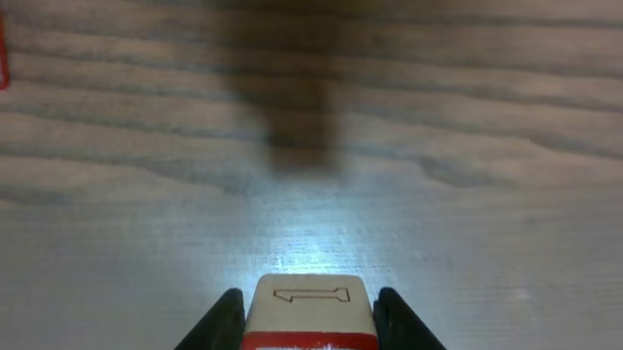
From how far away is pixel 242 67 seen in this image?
0.141 metres

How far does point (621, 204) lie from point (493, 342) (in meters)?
0.082

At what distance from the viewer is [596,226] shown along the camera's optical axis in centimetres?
16.6

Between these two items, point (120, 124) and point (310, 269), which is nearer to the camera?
point (120, 124)

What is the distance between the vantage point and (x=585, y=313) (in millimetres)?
180

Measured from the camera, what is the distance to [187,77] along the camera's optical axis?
14.1cm

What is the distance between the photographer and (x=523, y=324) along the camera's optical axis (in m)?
0.180

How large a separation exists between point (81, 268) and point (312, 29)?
13.7cm

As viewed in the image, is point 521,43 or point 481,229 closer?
point 521,43

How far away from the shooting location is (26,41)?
13.5 cm

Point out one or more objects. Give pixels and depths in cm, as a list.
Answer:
- wooden block (310, 317): 8.5 cm

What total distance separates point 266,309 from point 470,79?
112mm

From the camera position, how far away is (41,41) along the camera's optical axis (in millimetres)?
135

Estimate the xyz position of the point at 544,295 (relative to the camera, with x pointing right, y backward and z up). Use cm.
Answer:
(10.5, -17.6, -5.4)

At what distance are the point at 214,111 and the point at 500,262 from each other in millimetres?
136

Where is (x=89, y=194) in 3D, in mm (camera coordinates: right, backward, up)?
(-89, -153, -8)

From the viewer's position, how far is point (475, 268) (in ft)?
0.558
